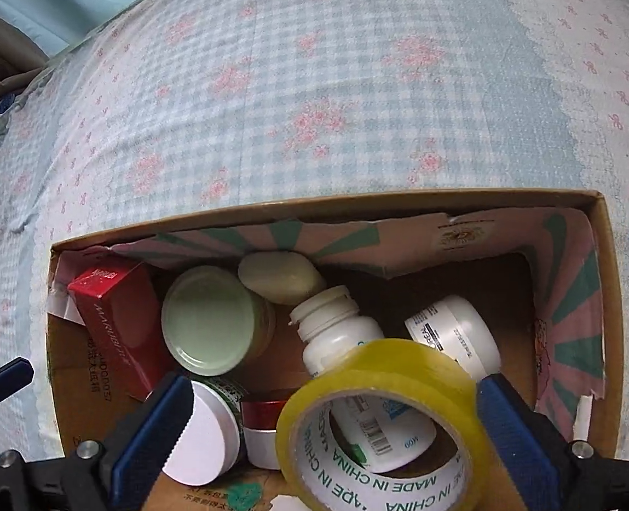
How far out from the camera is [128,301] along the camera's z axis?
183 mm

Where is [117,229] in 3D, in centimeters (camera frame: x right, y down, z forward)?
(-10.5, -1.6, 15.7)

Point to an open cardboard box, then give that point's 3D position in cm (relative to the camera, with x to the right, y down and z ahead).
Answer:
[606, 323], at (11.4, 2.4, 9.3)

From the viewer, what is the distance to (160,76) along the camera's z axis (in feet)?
1.05

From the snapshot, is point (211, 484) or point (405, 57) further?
point (405, 57)

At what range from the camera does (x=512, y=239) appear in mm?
153

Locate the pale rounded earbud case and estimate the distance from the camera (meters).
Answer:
(280, 277), 0.184 meters

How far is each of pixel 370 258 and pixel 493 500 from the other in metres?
0.15

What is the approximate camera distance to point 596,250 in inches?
3.94

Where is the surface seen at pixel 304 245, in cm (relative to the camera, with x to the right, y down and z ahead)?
(-0.5, -0.5, 16.8)

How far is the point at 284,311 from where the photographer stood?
223mm

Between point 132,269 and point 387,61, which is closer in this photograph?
point 132,269

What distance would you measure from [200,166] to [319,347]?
18.7 centimetres

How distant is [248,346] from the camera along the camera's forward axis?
18.9 cm

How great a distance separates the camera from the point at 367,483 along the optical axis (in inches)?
5.84

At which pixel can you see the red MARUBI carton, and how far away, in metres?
[124,329], 0.180 metres

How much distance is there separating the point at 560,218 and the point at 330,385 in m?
0.12

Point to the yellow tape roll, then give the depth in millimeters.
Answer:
(381, 433), 153 millimeters

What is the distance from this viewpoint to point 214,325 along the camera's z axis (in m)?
0.20

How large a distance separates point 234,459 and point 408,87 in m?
0.29

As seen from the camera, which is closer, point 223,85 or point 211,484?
point 211,484
